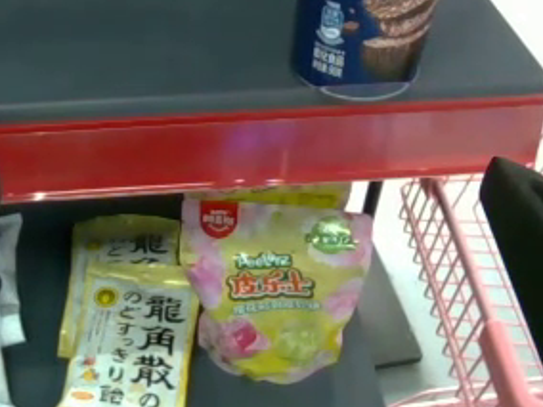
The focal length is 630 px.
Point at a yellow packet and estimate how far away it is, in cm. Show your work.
Location: (125, 388)
Edge pixels: (81, 339), (189, 353)
Size in pixels = sqrt((189 - 81)^2 + (353 - 339)^2) = 109 px
True size ≈ 11.5 cm
Depth = focal length * true size / size in pixels = 630 * 11.5 / 109 = 66.5 cm
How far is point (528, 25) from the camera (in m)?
1.871
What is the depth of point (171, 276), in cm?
71.6
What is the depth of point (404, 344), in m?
1.140
